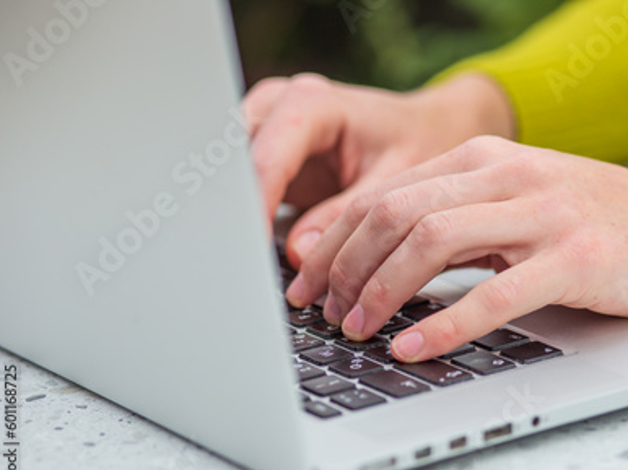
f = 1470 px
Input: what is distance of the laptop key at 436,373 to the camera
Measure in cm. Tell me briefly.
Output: The depth is 51.2 centimetres.
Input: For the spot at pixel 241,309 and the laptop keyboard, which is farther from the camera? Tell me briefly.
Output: The laptop keyboard is further.
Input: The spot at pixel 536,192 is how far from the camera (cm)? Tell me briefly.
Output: Roughly 56.5 centimetres from the viewpoint.
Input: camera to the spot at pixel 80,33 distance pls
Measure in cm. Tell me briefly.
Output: Approximately 46.8 centimetres.
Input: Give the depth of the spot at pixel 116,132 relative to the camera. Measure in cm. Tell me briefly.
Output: It's about 46.2 centimetres away.
